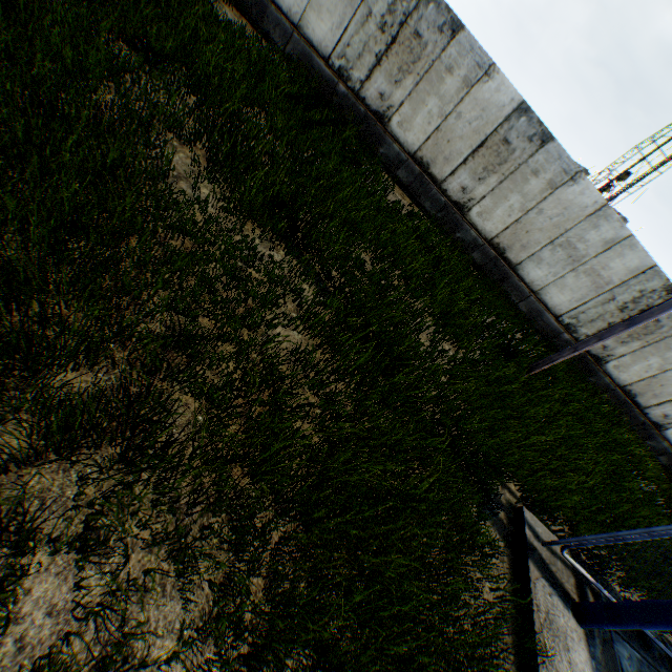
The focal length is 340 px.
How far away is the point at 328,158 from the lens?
24.9ft

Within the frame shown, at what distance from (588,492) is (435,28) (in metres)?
11.9

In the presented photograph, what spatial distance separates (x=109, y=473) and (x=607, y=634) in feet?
23.8

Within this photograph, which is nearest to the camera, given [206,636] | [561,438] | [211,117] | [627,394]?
[206,636]

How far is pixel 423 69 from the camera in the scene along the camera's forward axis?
9297mm

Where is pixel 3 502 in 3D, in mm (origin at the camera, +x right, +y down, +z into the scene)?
(-1765, 884, 1784)

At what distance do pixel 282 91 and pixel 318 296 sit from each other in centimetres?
634

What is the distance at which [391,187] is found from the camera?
10.2 metres

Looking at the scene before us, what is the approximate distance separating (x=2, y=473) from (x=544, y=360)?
9.26 metres

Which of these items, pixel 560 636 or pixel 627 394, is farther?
pixel 627 394

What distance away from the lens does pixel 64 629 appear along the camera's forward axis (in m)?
2.00

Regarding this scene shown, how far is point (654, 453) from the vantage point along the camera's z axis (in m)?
13.0

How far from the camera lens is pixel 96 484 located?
2434mm

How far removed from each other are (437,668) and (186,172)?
637 centimetres

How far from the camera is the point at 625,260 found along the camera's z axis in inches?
396

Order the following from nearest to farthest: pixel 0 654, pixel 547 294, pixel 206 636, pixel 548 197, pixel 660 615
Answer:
pixel 0 654
pixel 206 636
pixel 660 615
pixel 548 197
pixel 547 294

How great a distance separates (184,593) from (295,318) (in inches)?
111

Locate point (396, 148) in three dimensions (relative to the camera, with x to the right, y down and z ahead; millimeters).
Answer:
(1888, -5861, 10508)

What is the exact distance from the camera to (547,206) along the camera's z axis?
10.0m

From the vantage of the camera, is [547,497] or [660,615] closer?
[660,615]

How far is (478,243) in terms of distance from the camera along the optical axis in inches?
440

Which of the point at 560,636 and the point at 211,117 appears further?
the point at 211,117

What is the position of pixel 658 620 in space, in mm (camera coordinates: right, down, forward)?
(4024, 3540, 4188)
